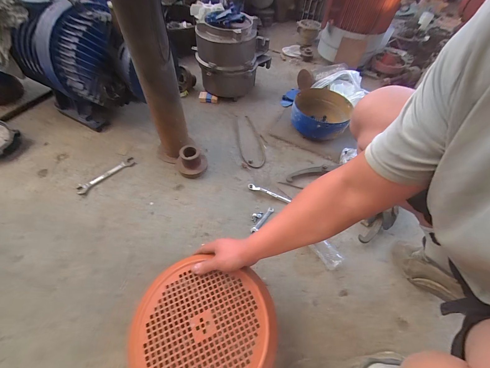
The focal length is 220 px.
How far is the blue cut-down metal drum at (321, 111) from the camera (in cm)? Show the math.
Opposite edges: (290, 114), (351, 114)
Real size ≈ 28.5 cm
Apparent size = 351 - 290 = 61 px
Depth = focal length * real size / apparent size = 220 * 28.5 / 61 = 102.8 cm
